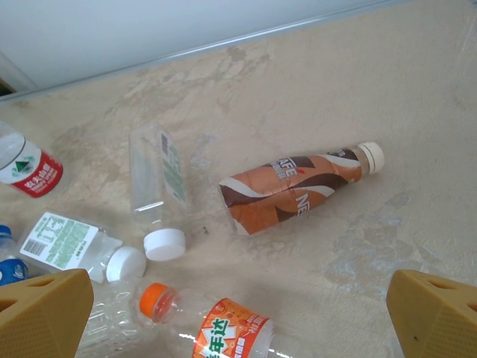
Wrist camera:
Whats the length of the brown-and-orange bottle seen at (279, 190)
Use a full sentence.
In real life, the brown-and-orange bottle seen at (279, 190) is about 160 millimetres long.
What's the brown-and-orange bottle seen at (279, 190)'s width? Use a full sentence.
From the image, the width of the brown-and-orange bottle seen at (279, 190) is estimated at 50 millimetres.
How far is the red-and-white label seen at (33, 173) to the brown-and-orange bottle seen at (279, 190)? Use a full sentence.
Measured point to point, the red-and-white label seen at (33, 173) and the brown-and-orange bottle seen at (279, 190) are 320 millimetres apart.
